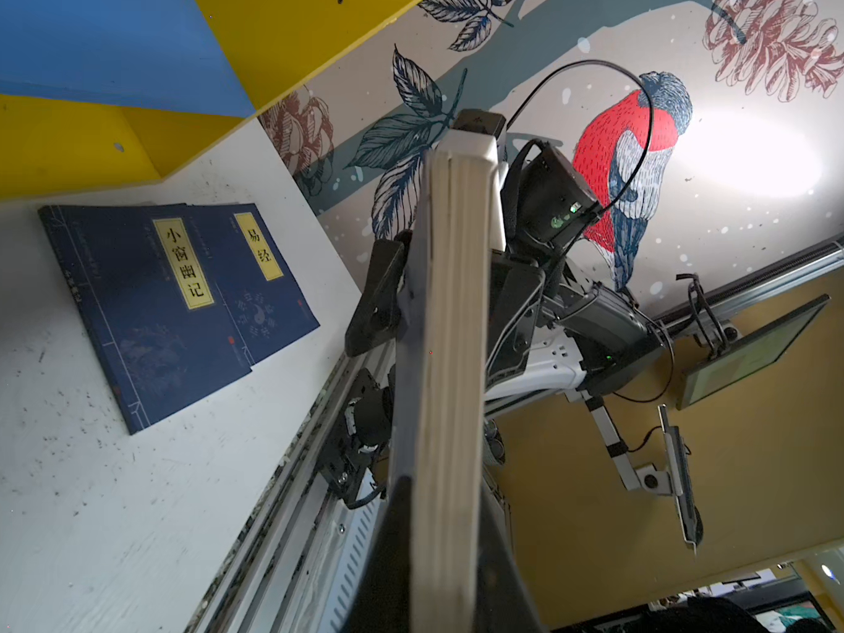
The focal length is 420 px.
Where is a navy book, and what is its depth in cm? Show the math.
Position in the image: (135, 264)
Edge pixels: (117, 207), (198, 399)
Span in the image = sqrt((198 - 117)^2 + (399 - 207)^2) = 208 px
True span: about 18.2 cm
Distance from the camera = focal length * true span / span in the image = 420 * 18.2 / 208 = 36.8 cm
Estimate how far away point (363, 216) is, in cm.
82.4
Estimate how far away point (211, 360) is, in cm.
40.6
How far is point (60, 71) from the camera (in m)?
0.234
